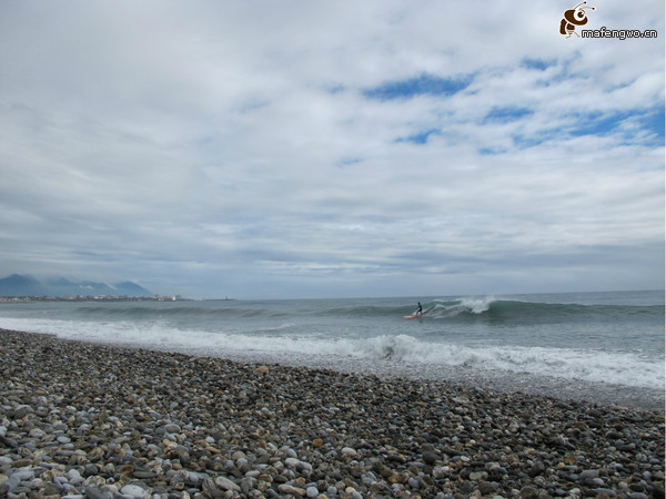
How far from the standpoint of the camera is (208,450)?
4.55 metres

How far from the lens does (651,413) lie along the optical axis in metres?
7.20

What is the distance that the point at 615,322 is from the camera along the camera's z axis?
26.1 m

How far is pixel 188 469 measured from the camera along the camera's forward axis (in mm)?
4023

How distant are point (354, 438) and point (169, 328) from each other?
80.1 ft

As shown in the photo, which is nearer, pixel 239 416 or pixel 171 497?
pixel 171 497

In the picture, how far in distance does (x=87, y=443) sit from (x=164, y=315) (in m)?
42.2

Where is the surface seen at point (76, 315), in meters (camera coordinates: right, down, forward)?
(-27.13, 6.97, 45.28)

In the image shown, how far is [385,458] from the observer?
16.3 ft

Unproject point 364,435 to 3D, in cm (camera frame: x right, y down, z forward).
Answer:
(43, 251, 578)

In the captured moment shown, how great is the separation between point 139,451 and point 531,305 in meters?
35.2

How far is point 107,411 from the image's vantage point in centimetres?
568

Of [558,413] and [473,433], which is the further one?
[558,413]

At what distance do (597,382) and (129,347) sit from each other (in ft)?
49.4

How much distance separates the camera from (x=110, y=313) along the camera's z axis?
1959 inches

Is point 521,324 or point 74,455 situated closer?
point 74,455

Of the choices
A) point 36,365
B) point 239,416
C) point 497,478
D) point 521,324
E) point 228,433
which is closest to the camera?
point 497,478

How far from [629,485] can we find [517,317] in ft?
92.4

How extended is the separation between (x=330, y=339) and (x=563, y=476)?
15.4 meters

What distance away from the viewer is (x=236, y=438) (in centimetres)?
518

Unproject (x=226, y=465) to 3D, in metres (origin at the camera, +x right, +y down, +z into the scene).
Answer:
(-1.03, 2.10, 4.18)

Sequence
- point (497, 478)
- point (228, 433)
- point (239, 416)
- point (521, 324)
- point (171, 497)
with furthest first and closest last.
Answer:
point (521, 324) → point (239, 416) → point (228, 433) → point (497, 478) → point (171, 497)

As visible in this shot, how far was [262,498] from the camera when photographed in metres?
3.62
